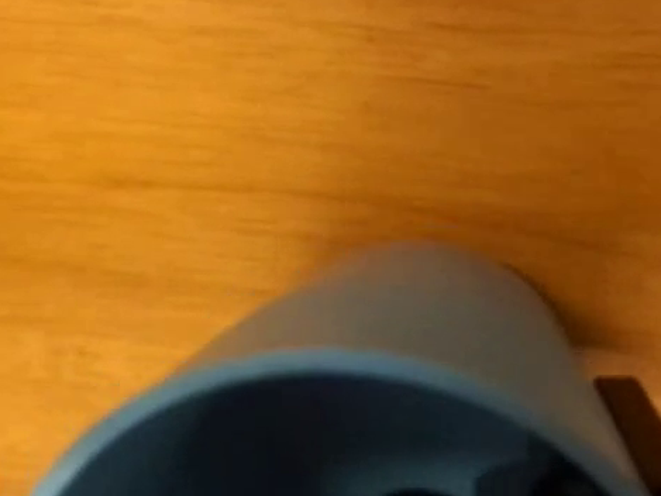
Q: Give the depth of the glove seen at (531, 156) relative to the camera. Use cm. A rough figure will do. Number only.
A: not visible
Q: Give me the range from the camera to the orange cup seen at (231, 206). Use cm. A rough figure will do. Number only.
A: no orange cup visible
Q: How far does the blue plastic cup seen at (343, 427) lie from the point of view of this shot? Use cm. A rough figure will do. Number only.
A: 19
